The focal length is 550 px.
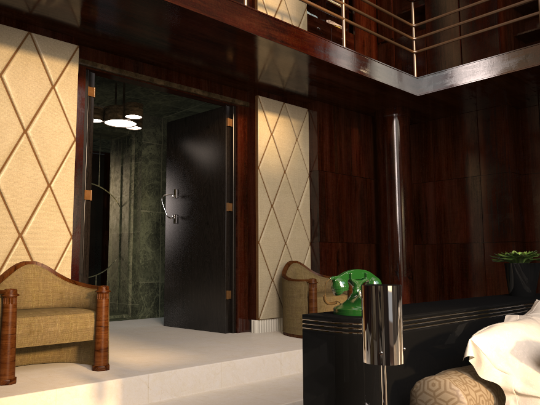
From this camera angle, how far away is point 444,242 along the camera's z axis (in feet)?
17.2

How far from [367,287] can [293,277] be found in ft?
9.76

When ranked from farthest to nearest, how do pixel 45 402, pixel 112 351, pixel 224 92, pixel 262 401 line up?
pixel 224 92 → pixel 112 351 → pixel 262 401 → pixel 45 402

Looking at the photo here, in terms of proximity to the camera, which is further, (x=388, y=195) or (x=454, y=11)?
(x=388, y=195)

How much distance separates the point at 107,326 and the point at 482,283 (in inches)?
137

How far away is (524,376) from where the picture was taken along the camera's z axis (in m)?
1.43

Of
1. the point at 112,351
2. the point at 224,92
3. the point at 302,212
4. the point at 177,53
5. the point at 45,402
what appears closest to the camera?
the point at 45,402

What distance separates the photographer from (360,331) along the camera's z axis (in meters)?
1.50

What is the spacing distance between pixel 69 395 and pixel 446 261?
3811 mm

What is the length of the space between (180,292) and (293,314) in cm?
109

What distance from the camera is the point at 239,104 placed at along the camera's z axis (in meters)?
4.38

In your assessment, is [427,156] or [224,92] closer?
[224,92]

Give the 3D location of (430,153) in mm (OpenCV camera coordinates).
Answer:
(1582, -481, 5397)

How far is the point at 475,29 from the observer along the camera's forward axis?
4.95 metres

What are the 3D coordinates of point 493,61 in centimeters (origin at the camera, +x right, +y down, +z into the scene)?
(170, -107, 418)

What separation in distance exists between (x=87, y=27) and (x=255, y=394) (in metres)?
2.30

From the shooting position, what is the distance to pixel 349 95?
458 centimetres

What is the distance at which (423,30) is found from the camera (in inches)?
210

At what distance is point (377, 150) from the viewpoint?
505 cm

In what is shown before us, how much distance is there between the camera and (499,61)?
13.6ft

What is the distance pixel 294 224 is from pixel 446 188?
1680 mm

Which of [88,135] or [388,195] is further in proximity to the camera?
[388,195]

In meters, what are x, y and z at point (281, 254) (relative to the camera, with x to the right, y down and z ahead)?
(0.09, 0.42, 4.41)
